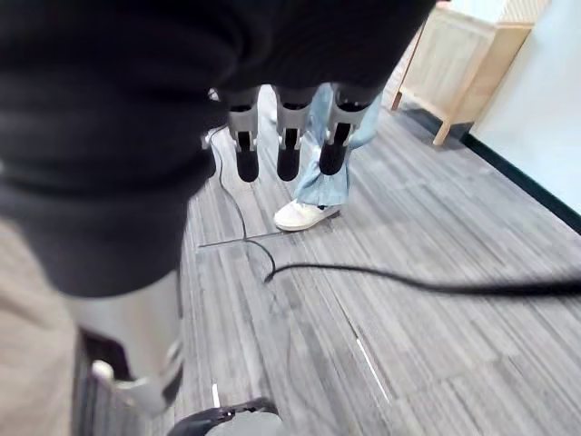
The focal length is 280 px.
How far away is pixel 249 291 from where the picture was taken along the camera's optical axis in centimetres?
70.3

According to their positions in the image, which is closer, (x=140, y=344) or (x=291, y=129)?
(x=140, y=344)

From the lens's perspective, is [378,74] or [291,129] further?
[291,129]

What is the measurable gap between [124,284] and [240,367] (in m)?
0.58

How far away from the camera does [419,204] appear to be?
891mm

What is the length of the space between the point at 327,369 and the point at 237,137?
0.57m

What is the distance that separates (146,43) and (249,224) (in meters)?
0.79

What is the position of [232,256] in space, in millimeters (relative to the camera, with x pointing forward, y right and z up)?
(772, -141, -60)

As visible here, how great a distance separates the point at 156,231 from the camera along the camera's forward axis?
0.06 metres

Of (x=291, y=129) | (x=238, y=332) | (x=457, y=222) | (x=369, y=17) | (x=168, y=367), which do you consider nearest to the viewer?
(x=369, y=17)

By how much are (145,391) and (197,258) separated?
0.71 meters

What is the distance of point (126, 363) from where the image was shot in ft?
0.24

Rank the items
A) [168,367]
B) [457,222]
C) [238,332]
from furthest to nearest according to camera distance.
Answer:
[457,222] > [238,332] > [168,367]

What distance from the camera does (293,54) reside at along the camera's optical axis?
65mm

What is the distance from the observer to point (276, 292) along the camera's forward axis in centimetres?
70.4

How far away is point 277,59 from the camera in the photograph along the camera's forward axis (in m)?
0.07

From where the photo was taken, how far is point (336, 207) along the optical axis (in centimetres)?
85.2

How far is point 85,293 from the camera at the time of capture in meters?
0.06

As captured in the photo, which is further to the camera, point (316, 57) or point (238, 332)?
point (238, 332)

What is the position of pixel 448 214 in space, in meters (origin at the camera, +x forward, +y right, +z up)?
(0.876, 0.504, 0.060)

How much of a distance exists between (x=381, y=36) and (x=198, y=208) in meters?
0.86

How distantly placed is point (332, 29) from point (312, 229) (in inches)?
30.46

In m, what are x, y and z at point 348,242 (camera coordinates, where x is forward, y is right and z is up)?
(0.802, 0.180, -0.024)
